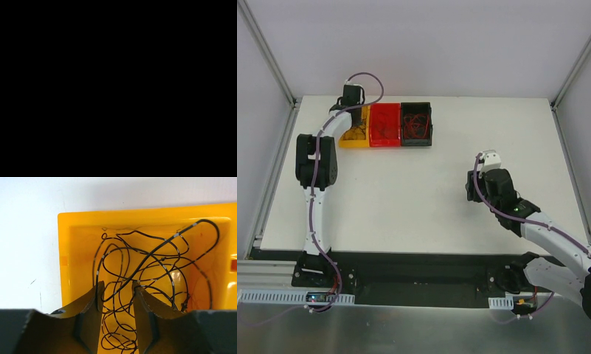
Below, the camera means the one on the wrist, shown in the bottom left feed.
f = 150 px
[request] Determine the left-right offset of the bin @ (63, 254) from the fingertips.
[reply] For the bin @ (63, 254): 4.1 centimetres to the left.
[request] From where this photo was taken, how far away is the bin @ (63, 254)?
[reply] Maybe 11.1 centimetres.
